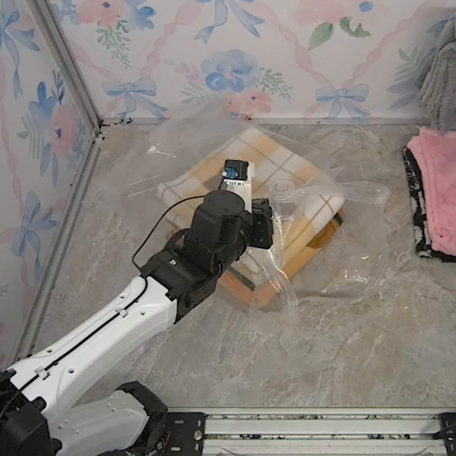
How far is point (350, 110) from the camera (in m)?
1.255
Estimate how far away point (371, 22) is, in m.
1.043
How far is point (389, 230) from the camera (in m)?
1.022
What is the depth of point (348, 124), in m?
1.248
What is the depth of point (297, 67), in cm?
114.3
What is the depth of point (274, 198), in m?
0.786
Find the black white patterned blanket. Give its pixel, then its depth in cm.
(413, 172), 108.5 cm
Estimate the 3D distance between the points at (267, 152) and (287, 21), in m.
0.314
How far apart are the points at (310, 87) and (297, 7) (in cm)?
23.5
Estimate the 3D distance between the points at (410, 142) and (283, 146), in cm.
33.2
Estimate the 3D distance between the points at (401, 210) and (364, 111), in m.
0.334
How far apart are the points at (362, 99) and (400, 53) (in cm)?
17.0
